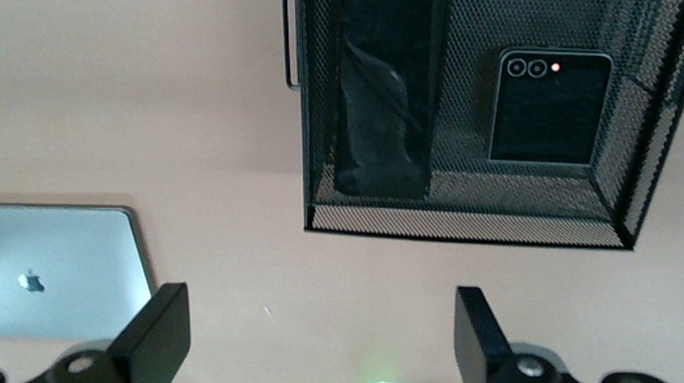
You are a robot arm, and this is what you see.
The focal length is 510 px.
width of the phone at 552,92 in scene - 7.3 cm
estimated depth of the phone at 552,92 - 33.5 cm
